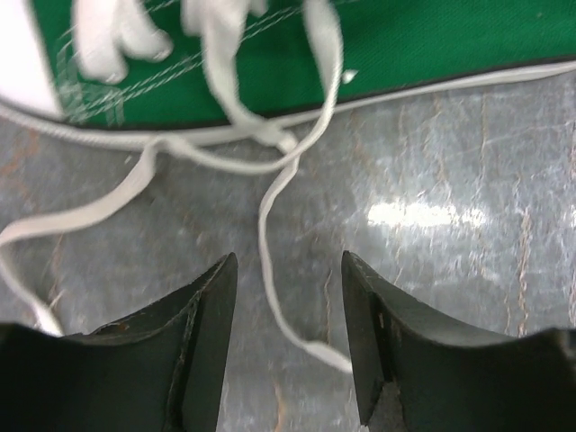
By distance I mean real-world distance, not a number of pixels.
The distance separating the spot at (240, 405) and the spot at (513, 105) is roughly 19.3 cm.
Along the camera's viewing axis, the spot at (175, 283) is 17.0 cm out.
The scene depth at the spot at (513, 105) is 14.3 cm.
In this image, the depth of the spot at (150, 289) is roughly 17.2 cm.
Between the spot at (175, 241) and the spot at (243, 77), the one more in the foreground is the spot at (243, 77).
